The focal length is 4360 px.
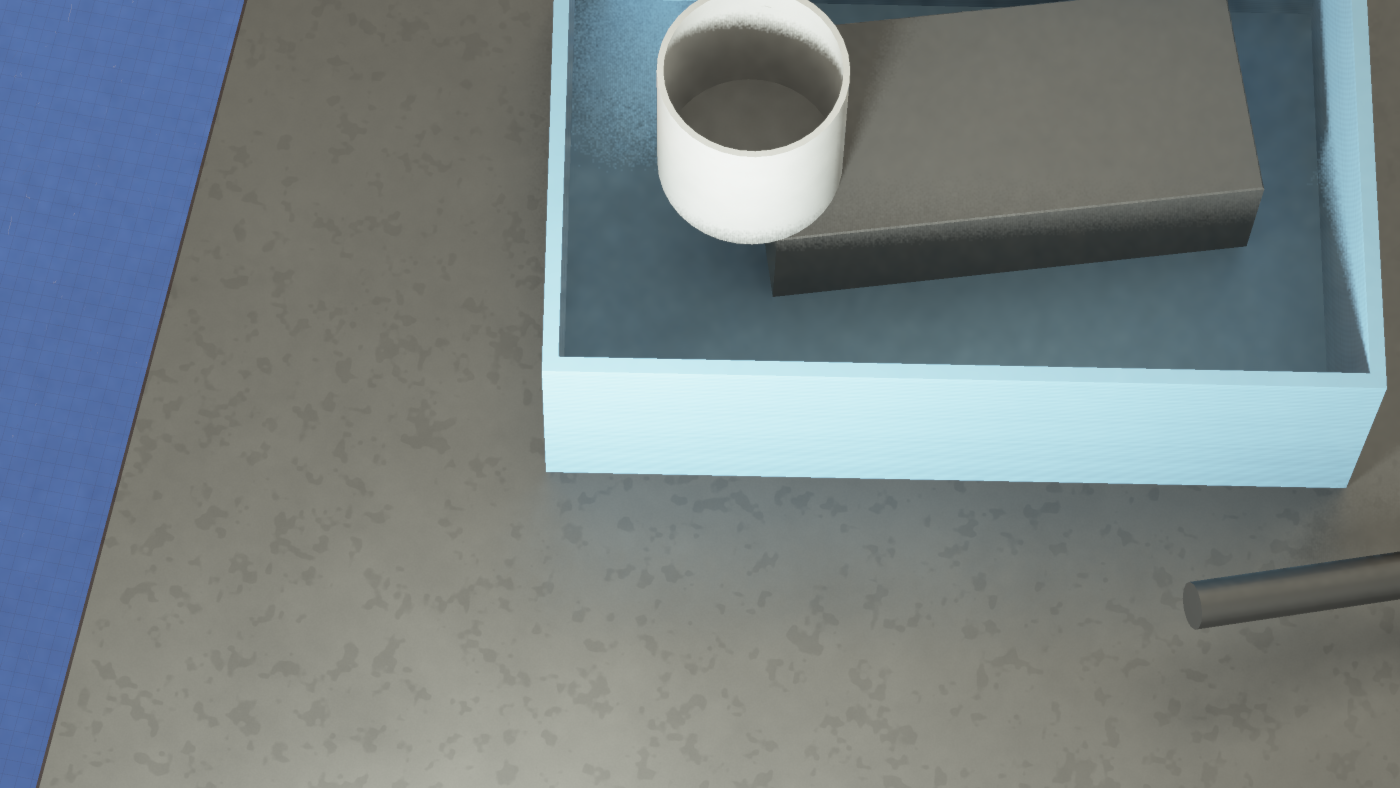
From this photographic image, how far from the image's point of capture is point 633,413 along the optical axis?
6.557ft

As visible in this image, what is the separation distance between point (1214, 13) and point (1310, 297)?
0.145 m

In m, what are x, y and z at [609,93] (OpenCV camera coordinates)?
(-0.045, -0.148, 2.142)

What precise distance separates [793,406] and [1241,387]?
8.00 inches

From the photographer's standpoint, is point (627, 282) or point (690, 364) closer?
point (690, 364)

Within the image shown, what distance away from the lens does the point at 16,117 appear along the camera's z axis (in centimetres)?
317.0

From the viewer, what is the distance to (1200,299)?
2.103m

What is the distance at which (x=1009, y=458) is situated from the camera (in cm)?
204.2

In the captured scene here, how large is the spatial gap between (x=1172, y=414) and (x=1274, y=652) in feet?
0.431

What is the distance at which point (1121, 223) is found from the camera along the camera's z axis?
2071mm

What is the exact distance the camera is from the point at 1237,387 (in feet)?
6.433

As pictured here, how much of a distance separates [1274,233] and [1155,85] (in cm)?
10.2

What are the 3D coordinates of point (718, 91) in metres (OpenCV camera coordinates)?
(0.009, -0.144, 2.066)

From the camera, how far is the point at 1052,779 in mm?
2009

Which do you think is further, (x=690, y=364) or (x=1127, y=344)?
(x=1127, y=344)

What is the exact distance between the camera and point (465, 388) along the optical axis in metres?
2.082

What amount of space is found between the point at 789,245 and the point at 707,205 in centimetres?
5.5

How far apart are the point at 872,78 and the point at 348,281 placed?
271 millimetres

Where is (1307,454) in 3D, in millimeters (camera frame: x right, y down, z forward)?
(283, 28, 2032)

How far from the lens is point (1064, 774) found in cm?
201.0
